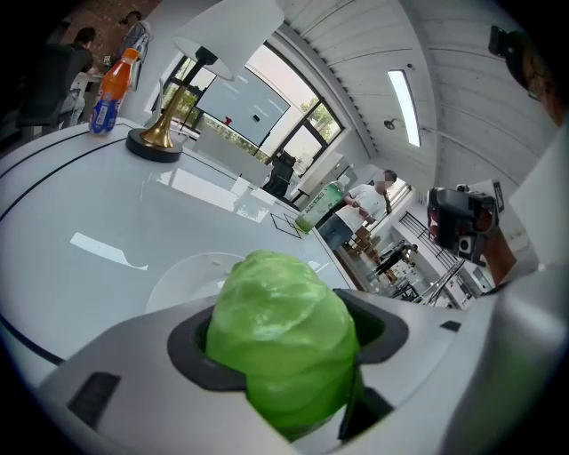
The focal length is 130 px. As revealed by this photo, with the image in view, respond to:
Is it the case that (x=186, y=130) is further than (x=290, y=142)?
No

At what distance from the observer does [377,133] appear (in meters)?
2.500

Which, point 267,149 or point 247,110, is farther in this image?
point 267,149

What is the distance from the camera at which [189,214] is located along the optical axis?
168 mm

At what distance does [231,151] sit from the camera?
0.532 meters

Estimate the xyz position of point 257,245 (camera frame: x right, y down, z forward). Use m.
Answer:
(-0.051, 0.032, 0.227)

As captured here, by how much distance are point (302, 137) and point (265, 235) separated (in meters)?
3.357

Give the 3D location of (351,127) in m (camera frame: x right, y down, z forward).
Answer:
(1.589, -2.460, 2.662)

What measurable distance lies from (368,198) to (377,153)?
300.8 centimetres

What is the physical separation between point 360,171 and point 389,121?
7.551 ft

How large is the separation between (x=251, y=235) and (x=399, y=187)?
820.8 cm

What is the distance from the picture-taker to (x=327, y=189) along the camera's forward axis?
387 mm

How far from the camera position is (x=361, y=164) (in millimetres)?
3494

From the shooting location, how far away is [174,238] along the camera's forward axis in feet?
0.417

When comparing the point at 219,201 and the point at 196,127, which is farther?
the point at 196,127

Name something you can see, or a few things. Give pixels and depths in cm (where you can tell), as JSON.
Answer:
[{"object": "vegetable", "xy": [280, 342]}, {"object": "dish", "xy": [191, 271], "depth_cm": 11.6}]

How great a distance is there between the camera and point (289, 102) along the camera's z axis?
2237mm

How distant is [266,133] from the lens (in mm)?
2009
